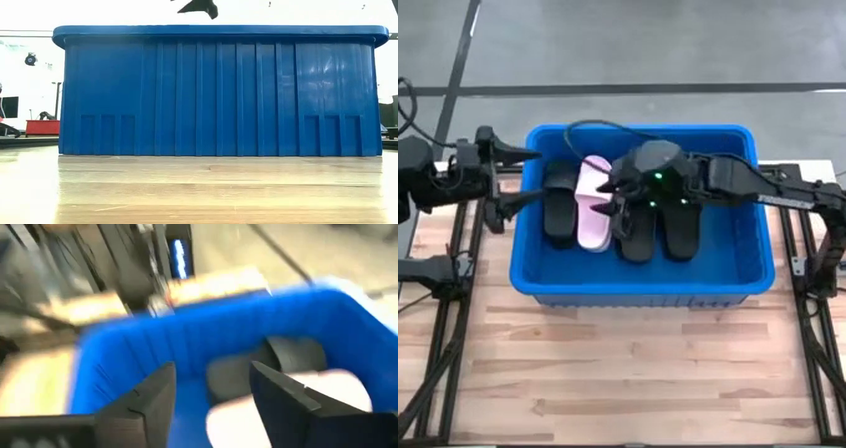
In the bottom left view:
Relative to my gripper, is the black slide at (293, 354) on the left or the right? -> Easy: right.
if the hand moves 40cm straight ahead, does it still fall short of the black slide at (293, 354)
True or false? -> false
